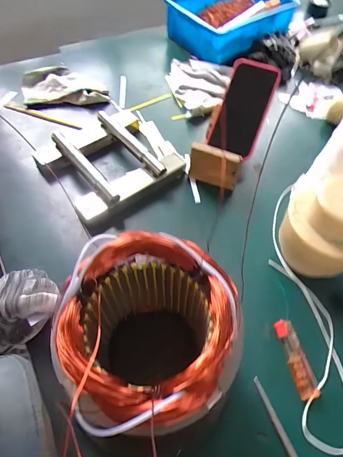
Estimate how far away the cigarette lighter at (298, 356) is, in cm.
38.1
